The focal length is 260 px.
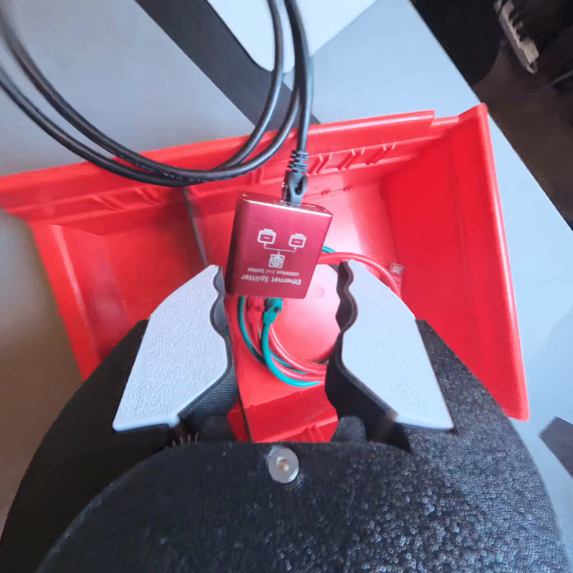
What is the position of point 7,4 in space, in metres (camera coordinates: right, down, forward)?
(-0.213, -0.216, 0.190)

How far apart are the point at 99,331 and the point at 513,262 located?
411mm

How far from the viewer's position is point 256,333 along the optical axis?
0.208m

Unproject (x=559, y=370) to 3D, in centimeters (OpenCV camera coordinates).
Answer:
(35.3, 10.8, 34.3)

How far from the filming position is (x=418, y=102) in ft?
0.847

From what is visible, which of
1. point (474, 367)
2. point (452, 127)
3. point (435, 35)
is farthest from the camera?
point (435, 35)

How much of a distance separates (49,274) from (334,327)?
231 mm

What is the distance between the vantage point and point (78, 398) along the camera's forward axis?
0.065 m

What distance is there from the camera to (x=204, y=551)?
0.132 ft

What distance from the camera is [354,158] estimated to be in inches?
7.16

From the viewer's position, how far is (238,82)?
0.742 ft

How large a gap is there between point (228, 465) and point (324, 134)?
158 millimetres

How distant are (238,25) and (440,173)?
0.212 m

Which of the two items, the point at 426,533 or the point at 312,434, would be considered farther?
the point at 312,434

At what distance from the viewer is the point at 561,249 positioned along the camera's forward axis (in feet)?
1.003

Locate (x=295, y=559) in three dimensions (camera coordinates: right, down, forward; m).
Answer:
(0.001, 0.041, 0.040)

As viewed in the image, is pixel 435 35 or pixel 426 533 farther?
pixel 435 35

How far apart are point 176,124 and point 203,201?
0.090 metres

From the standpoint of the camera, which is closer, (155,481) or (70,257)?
(155,481)

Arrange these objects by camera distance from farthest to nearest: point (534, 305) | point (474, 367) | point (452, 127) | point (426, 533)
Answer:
point (534, 305), point (474, 367), point (452, 127), point (426, 533)

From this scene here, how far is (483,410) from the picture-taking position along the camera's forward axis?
64mm

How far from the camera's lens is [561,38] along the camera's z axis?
3.508ft

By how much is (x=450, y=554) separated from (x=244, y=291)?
0.130 meters
